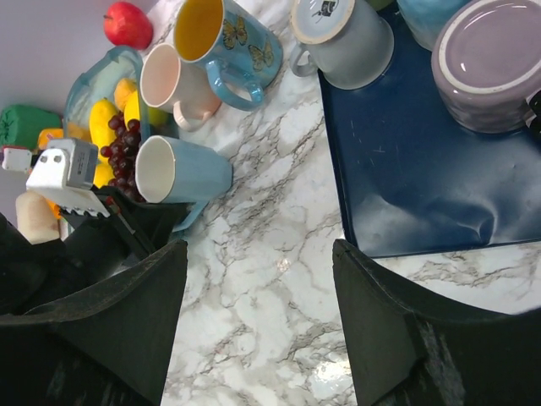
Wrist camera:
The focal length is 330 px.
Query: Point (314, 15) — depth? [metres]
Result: 0.311 m.
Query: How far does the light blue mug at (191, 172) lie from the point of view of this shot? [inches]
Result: 16.2 in.
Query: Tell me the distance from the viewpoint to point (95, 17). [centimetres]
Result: 60.6 cm.
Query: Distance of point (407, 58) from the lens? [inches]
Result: 13.7 in.
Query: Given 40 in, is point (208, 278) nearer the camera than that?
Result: Yes.
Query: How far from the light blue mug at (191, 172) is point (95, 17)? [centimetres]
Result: 42.8 cm.
